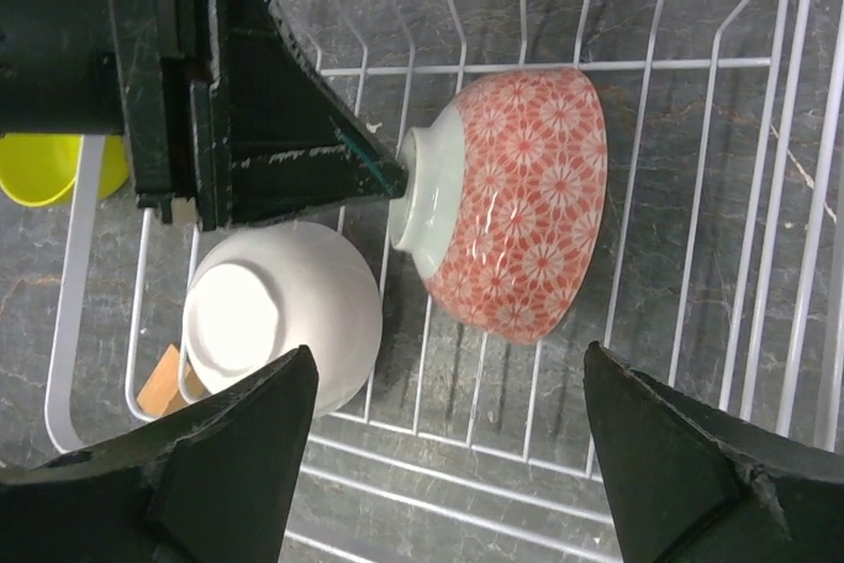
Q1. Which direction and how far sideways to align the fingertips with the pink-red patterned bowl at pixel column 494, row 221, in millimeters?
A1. 15 to the right

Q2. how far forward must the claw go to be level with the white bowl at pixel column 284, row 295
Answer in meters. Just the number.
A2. 0.076

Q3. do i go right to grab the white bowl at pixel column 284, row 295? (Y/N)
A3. N.

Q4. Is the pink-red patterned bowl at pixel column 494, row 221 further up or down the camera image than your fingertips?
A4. Up.

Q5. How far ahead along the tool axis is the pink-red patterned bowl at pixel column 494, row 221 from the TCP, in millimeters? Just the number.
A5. 52

